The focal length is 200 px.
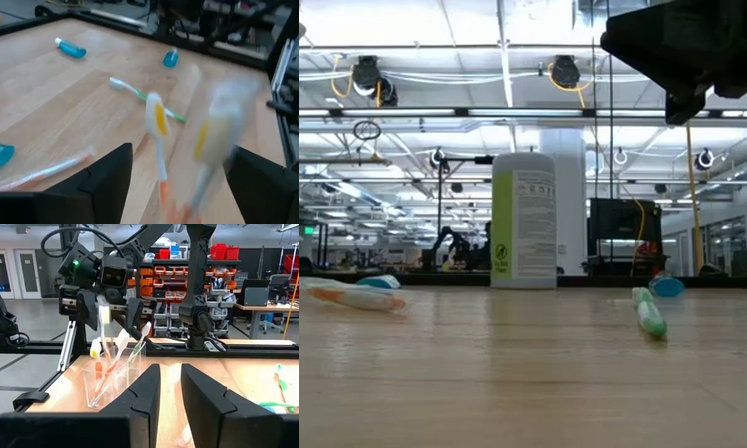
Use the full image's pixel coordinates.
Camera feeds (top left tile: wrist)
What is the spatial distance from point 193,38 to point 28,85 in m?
0.528

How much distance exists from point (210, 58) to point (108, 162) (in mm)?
641

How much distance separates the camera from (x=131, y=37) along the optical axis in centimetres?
69.4

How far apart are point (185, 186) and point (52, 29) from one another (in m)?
0.637

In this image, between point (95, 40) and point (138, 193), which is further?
point (95, 40)

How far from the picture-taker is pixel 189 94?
18.01 inches

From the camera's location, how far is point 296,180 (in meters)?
0.062

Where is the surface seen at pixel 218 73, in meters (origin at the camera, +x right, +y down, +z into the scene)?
(0.196, -0.109, 0.565)

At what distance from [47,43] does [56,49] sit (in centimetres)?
4.6

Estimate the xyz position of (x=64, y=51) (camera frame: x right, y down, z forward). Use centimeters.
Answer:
(-22.0, -15.7, 53.0)

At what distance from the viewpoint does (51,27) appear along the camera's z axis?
670mm

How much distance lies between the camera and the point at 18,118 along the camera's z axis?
0.331 meters

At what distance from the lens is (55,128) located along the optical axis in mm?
324

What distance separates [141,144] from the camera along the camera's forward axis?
0.319m

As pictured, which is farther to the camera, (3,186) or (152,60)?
(152,60)

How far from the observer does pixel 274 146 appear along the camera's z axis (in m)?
0.352

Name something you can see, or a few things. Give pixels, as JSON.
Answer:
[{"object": "orange-and-white brush", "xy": [156, 133]}]

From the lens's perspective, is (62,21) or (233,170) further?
(62,21)
